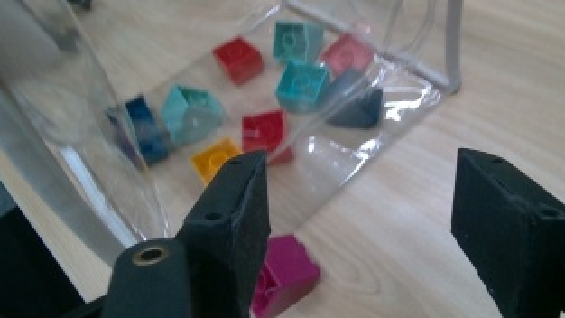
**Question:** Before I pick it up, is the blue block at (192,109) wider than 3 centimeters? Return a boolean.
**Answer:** true

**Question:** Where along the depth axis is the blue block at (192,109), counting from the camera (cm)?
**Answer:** Roughly 29.0 centimeters from the viewpoint.

